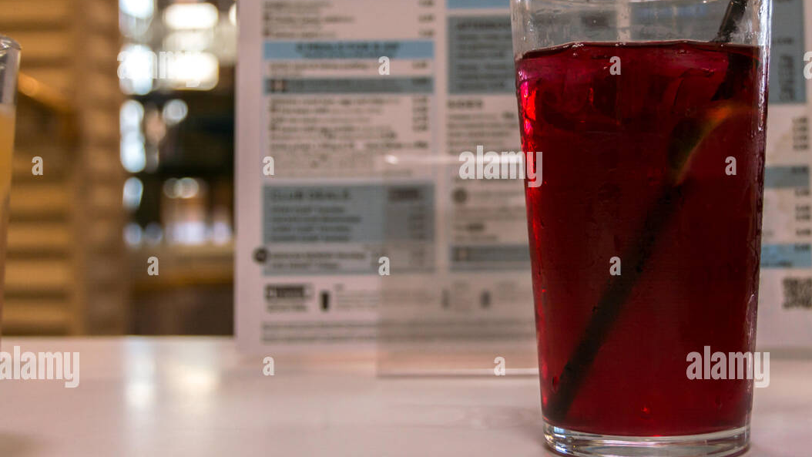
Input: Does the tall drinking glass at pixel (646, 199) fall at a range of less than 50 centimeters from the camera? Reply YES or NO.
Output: YES
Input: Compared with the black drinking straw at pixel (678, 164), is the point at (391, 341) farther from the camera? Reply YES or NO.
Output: YES
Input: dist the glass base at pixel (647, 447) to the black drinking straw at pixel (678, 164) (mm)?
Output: 84 millimeters
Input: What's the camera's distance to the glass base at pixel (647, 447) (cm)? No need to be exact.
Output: 39 centimeters
